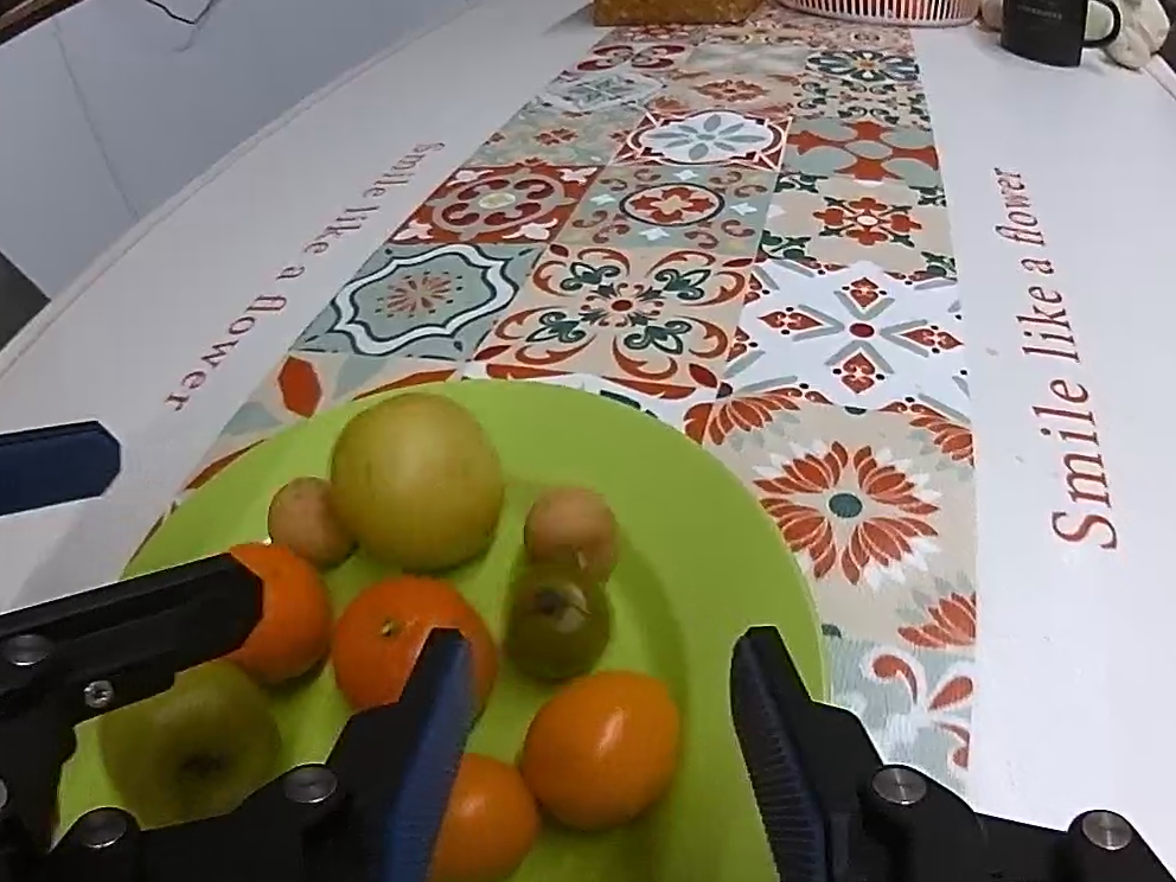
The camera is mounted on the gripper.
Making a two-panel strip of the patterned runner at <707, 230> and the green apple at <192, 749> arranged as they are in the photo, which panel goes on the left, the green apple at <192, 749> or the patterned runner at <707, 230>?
the green apple
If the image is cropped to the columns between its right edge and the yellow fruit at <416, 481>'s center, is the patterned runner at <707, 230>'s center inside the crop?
yes
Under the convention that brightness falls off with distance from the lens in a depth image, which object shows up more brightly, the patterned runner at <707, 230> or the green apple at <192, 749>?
the green apple
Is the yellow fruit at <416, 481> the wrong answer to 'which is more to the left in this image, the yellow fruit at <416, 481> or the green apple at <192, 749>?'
yes
